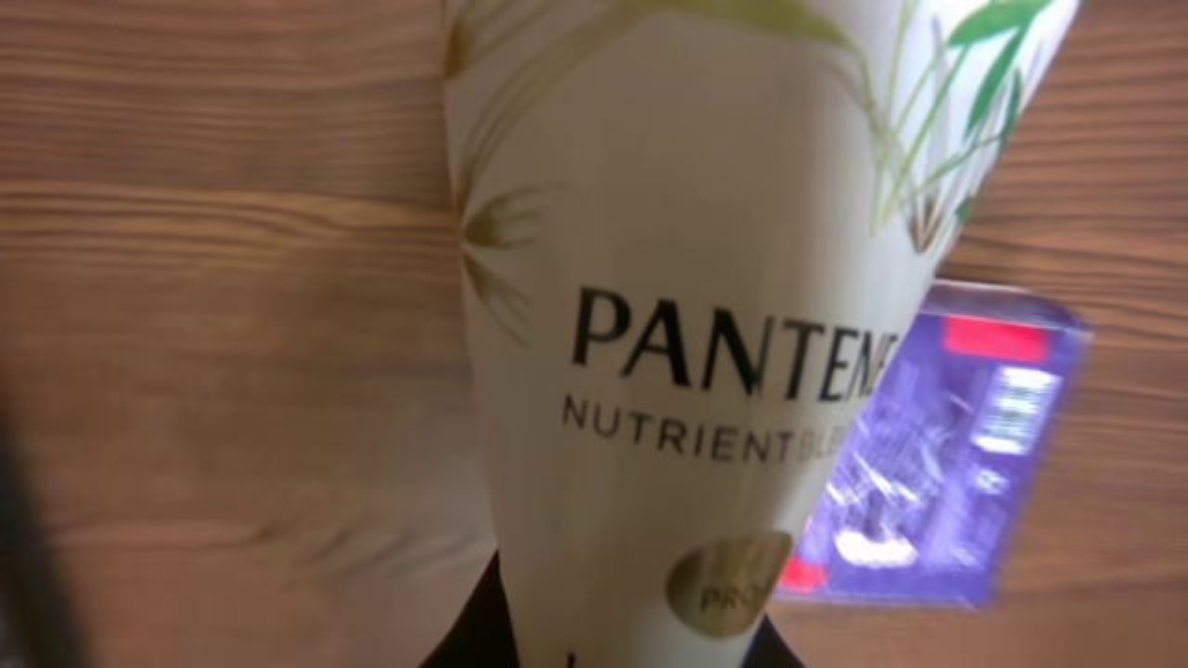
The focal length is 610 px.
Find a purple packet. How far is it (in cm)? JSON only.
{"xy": [925, 492], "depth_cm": 21.8}
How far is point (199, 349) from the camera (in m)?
0.265
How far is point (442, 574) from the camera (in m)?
0.299
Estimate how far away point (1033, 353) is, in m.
0.205
